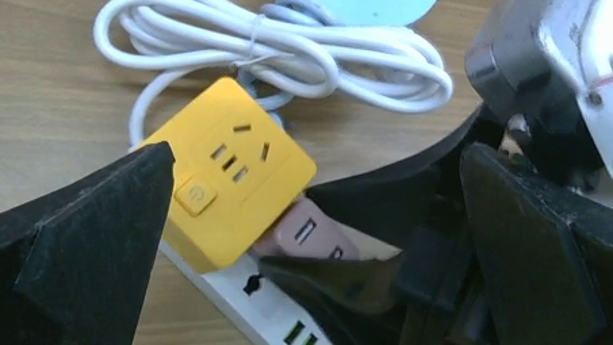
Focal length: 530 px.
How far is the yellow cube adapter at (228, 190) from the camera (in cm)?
20.8
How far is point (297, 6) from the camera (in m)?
0.295
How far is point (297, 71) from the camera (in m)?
0.270
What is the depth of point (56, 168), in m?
0.275
